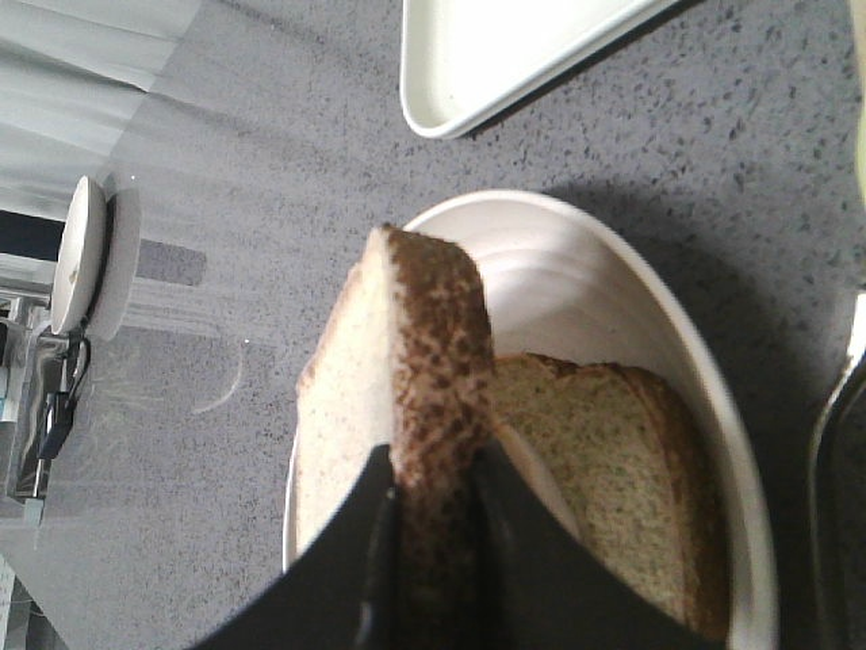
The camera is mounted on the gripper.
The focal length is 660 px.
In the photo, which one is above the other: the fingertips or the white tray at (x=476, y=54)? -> In the photo, the white tray at (x=476, y=54) is above the fingertips.
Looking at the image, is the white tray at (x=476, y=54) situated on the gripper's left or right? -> It's right for the white tray at (x=476, y=54).
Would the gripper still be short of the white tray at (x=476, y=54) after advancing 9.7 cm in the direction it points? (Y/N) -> Y
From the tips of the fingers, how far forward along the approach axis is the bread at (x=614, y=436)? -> About 3.4 cm.
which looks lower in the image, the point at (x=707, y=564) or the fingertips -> In the image, the point at (x=707, y=564) appears lower than the fingertips.
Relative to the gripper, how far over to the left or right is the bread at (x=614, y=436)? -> 3.9 cm right, roughly.
